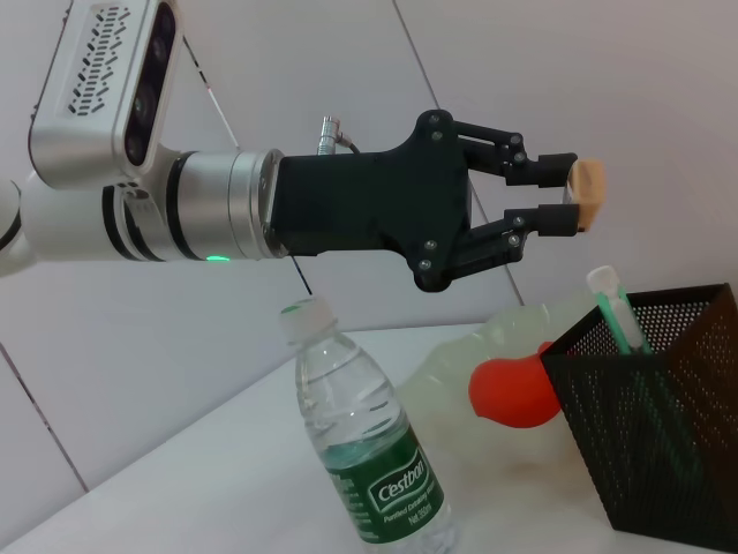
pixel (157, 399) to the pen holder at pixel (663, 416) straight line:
76cm
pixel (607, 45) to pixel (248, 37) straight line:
49cm
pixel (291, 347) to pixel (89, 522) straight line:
38cm
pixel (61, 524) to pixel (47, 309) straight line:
26cm
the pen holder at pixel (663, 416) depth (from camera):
33cm
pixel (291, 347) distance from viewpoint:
106cm
